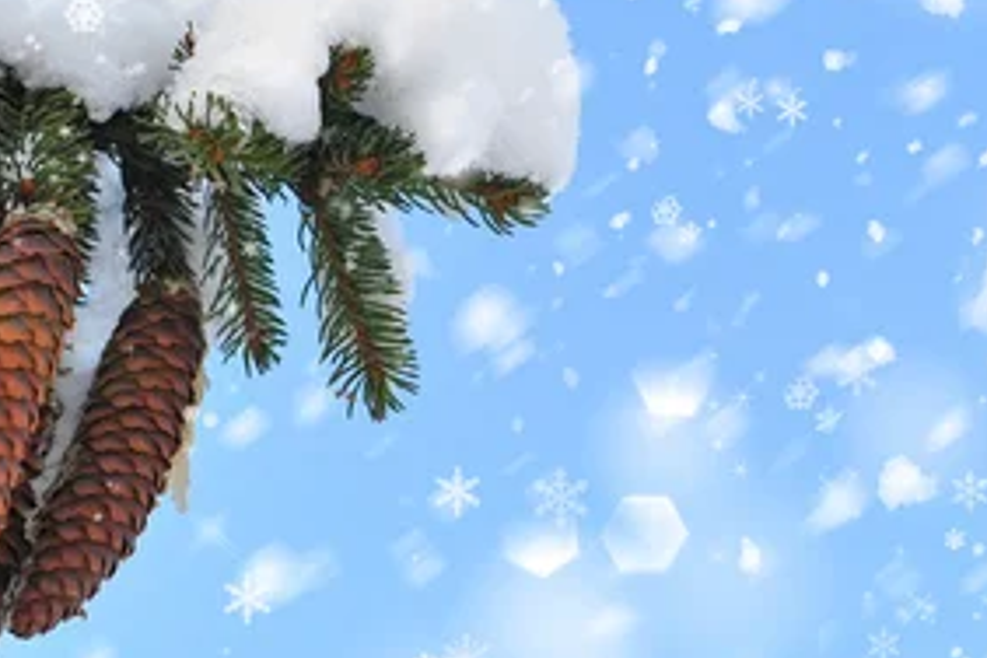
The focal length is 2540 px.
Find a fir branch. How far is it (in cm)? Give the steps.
Position in the image: (358, 302)
Endpoints: (323, 187), (386, 414)
Size in pixels = sqrt((386 - 323)^2 + (414 - 187)^2) = 236 px
True size: about 6.5 cm
Depth = focal length * true size / size in pixels = 2540 * 6.5 / 236 = 70.0 cm
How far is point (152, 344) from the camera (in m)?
0.674
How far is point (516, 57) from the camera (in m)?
0.699
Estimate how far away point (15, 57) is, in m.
0.672
